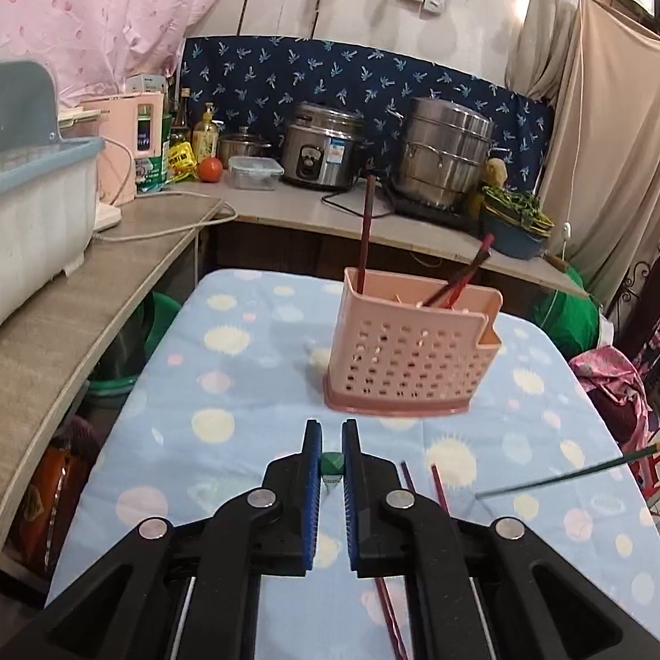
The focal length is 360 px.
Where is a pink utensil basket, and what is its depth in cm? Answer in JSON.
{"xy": [402, 357], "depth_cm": 35.1}
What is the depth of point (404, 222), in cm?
92.8
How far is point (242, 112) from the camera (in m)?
1.102
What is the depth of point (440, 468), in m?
0.345
